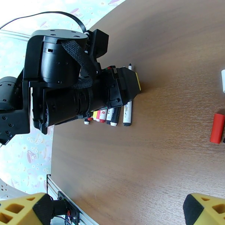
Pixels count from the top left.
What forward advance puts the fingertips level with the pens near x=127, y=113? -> 0.231 metres
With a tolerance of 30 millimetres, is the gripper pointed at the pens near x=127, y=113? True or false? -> False
